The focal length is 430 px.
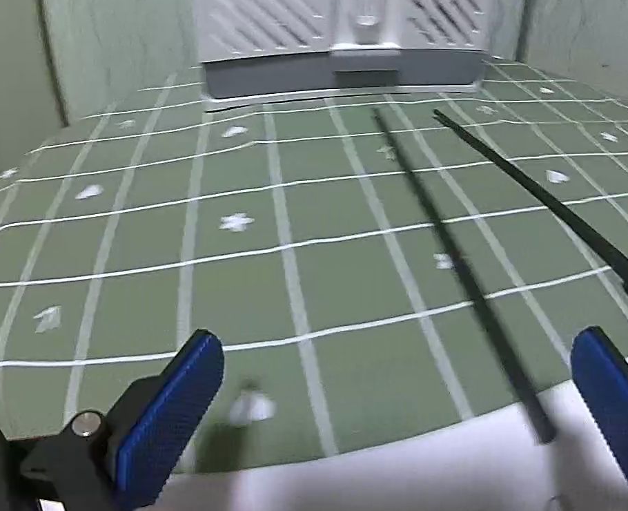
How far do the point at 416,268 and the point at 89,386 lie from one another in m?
0.149

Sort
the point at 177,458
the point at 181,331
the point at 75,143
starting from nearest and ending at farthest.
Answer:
the point at 177,458 < the point at 181,331 < the point at 75,143

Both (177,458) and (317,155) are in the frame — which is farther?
(317,155)

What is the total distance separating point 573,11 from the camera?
0.518m

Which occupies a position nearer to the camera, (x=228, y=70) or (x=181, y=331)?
(x=181, y=331)

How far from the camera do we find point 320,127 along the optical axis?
0.284m

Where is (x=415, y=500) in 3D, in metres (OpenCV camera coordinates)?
(0.027, 0.077, 0.114)

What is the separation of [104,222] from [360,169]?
0.153 m

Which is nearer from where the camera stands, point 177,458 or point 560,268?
point 177,458

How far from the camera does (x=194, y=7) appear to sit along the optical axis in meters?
0.261

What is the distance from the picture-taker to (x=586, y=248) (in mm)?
185

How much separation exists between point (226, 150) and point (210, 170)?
0.080ft

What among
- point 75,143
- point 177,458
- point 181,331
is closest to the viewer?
point 177,458

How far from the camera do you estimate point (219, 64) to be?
11.60 inches

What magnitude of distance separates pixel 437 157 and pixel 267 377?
0.172 meters

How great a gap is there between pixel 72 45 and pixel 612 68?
1.027 meters

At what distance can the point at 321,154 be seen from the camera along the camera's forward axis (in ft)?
0.847

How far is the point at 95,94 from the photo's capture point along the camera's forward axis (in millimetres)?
730

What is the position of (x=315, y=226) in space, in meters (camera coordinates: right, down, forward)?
(0.001, -0.014, 0.208)

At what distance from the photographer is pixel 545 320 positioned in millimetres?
158

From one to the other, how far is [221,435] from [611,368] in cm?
12.0

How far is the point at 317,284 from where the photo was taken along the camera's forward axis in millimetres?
182

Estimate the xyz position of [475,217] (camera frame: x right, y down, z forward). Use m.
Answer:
(0.082, -0.019, 0.206)
